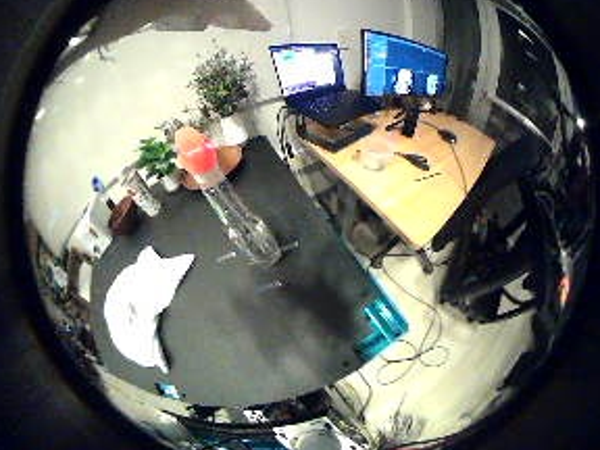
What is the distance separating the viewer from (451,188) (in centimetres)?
36.8

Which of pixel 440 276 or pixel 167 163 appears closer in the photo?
pixel 167 163

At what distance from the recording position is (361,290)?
279 mm

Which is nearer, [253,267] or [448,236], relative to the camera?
[253,267]

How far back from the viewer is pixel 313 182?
1.162m

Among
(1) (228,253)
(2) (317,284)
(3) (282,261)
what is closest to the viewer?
(2) (317,284)

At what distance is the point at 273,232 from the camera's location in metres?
0.378

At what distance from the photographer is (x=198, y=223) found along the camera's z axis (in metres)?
0.423

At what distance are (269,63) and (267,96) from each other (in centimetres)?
16.2

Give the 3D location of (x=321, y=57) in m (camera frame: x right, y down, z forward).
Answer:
(0.085, -0.704, 0.420)

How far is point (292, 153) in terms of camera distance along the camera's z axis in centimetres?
56.6

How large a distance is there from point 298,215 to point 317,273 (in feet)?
0.498

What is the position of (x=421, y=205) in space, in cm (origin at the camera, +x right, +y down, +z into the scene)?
(33.8, -4.2, 35.9)

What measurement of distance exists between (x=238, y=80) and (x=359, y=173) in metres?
0.552

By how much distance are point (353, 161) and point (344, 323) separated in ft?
1.558

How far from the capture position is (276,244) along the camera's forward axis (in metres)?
0.289

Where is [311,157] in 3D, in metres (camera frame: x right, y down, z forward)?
(0.073, -0.435, 0.945)

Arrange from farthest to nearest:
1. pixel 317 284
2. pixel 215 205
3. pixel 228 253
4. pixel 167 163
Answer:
pixel 167 163 > pixel 228 253 > pixel 317 284 > pixel 215 205

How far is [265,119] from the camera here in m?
0.668

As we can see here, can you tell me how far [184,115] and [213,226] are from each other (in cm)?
54.0

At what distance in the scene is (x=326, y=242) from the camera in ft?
1.129

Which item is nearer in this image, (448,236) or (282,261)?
(282,261)

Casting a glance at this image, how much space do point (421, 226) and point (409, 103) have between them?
983 mm
